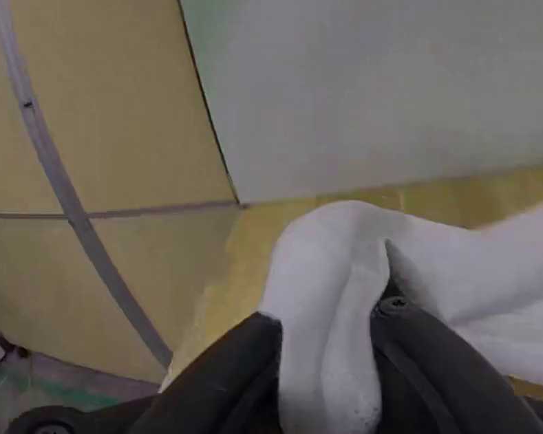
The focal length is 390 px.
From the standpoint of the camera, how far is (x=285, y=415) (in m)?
0.085

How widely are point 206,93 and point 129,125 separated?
169 mm

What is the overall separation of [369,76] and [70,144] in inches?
22.69

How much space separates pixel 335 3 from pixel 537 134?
0.371 meters

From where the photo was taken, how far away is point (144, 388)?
49.38 inches

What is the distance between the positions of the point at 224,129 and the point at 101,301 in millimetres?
672

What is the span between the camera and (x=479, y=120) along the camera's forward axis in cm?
50.8

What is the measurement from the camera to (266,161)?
62.6 centimetres

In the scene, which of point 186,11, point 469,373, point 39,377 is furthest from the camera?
point 39,377

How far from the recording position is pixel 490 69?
0.456 meters

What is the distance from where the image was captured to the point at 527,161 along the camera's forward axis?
20.84 inches

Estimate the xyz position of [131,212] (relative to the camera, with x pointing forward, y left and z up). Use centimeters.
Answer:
(77.2, 28.2, -0.2)

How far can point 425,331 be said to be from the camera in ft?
0.280

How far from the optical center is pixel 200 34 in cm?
51.8

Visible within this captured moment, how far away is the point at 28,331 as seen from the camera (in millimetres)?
1339

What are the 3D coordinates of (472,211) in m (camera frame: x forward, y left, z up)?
(0.511, -0.282, -0.003)

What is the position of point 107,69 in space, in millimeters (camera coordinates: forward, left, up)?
(591, 281, 228)

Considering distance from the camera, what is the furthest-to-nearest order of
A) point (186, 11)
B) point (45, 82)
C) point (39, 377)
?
point (39, 377), point (45, 82), point (186, 11)

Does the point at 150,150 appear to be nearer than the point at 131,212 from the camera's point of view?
Yes

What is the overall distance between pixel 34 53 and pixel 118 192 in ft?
1.012

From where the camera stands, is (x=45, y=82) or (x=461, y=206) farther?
(x=45, y=82)

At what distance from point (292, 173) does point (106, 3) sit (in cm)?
40.7

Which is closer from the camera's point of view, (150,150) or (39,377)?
(150,150)
